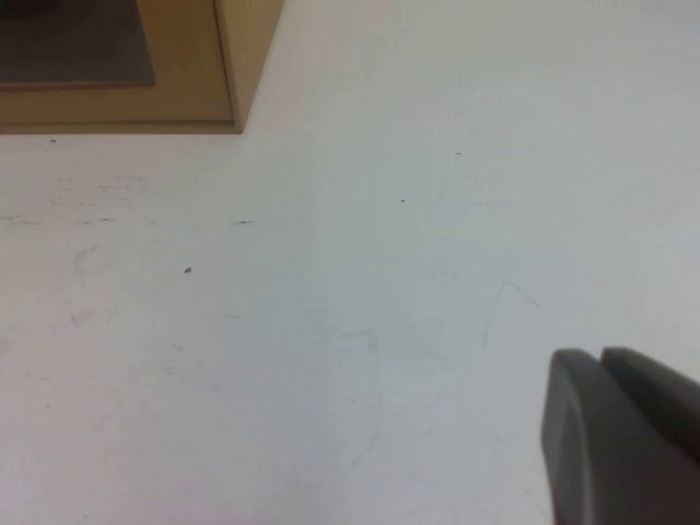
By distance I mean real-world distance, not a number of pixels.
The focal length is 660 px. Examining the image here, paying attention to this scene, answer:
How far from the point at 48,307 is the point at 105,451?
9.5cm

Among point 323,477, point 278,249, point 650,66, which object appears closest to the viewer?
point 323,477

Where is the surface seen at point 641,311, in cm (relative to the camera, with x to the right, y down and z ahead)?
(13.9, 1.9, 30.9)

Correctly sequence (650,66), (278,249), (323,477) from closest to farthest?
(323,477) < (278,249) < (650,66)

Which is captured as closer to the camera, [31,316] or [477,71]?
[31,316]

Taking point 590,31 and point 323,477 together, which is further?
point 590,31

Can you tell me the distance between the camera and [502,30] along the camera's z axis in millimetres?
559

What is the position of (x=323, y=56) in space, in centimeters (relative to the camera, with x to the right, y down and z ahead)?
(-1.4, -17.2, 53.2)

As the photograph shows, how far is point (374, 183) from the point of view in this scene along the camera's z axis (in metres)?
0.395

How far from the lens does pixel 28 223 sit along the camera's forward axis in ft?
1.231

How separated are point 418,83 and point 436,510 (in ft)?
1.109

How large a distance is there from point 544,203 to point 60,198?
0.281 meters

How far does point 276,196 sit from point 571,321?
179mm

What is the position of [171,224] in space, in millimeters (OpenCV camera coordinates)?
(-95, -25, 370)

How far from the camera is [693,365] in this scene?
0.933 ft

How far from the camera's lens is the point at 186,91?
1.408 ft

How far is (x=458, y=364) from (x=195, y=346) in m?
0.118

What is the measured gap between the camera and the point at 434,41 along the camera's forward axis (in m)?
0.546

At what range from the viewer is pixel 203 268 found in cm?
34.2

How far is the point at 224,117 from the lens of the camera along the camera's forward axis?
0.439 m

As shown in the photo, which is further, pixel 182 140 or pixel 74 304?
pixel 182 140

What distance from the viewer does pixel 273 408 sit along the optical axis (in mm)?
274

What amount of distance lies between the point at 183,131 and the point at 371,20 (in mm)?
229
